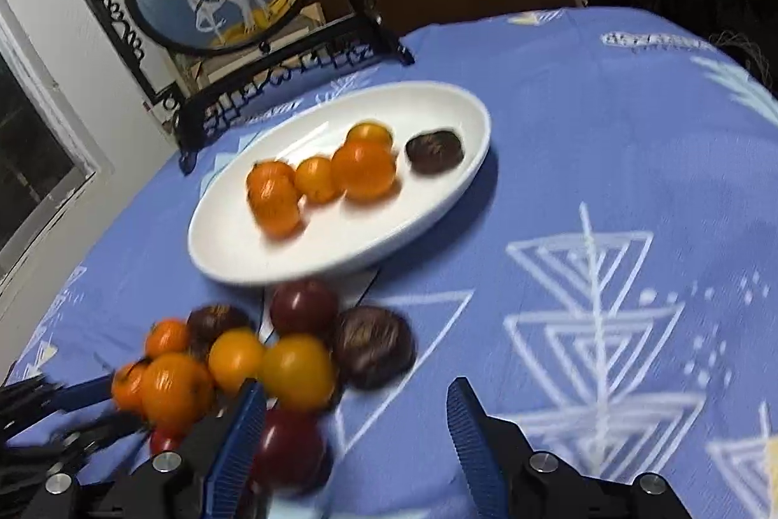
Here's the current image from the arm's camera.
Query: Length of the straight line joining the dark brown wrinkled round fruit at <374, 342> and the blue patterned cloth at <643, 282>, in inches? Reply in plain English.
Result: Going straight from the dark brown wrinkled round fruit at <374, 342> to the blue patterned cloth at <643, 282> covers 5.5 in.
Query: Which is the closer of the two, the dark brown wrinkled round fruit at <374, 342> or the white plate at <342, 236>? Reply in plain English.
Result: Of the dark brown wrinkled round fruit at <374, 342> and the white plate at <342, 236>, nearest the camera position is the dark brown wrinkled round fruit.
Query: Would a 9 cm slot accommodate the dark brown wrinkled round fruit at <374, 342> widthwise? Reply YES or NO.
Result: YES.
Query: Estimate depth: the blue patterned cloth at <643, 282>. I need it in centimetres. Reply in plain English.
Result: The z-distance from the camera to the blue patterned cloth at <643, 282> is 15.7 cm.
